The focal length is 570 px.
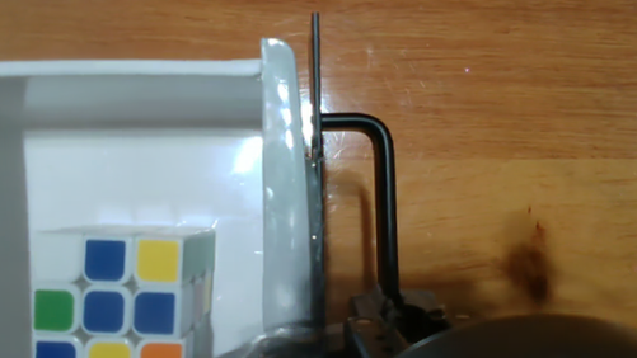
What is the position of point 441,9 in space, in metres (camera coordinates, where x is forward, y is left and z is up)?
(0.377, -0.079, 0.110)

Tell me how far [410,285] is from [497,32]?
0.171 metres

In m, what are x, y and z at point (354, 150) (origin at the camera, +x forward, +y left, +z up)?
(0.371, -0.023, 0.018)

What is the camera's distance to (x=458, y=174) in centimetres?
37.1

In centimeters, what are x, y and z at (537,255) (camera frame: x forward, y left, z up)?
(37.0, -13.7, -4.8)

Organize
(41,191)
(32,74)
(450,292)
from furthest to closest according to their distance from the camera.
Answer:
(450,292) > (41,191) > (32,74)

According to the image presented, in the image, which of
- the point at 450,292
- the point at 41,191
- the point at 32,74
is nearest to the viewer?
the point at 32,74

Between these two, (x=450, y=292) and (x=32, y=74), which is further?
(x=450, y=292)

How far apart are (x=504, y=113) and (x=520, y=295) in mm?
115

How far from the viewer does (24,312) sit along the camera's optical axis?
0.263 m

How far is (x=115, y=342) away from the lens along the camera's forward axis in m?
0.218

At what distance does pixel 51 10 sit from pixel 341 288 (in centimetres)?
26.4

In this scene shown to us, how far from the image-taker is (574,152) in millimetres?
373

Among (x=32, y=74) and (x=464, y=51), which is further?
(x=464, y=51)

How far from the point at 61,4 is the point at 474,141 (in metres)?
0.285

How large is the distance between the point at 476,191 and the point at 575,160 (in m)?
0.065

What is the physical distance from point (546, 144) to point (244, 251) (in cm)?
21.1

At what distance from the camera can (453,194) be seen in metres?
0.371

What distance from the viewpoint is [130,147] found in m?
0.279

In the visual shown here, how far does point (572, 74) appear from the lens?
375 millimetres

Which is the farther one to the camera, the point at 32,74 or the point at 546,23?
the point at 546,23

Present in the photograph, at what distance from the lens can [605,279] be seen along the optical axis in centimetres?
37.0

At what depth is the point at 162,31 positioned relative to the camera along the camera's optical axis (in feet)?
1.231
